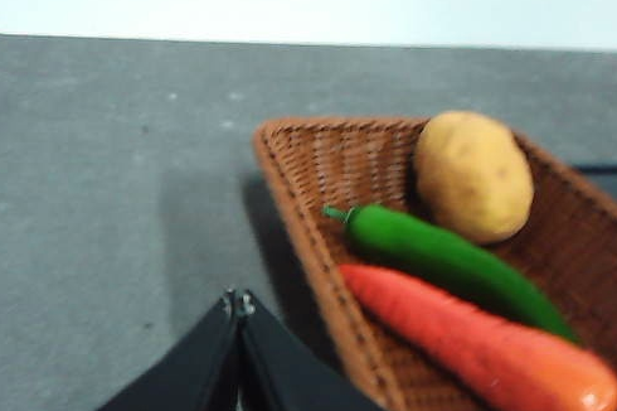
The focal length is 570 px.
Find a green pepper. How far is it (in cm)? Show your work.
Position in the image: (445, 264)
Edges: (322, 211), (555, 306)
Apparent size = √((555 − 322)² + (306 − 211)²) = 252 px
Real size ≈ 13.5 cm
Depth = focal length × real size ÷ apparent size = 570 × 13.5 ÷ 252 = 30.5 cm
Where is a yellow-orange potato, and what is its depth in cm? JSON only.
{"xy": [474, 177], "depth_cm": 34.3}
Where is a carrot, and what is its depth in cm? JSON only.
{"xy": [481, 349], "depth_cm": 24.9}
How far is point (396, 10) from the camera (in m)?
0.772
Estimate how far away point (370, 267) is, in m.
0.312
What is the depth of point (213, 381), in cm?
9.1
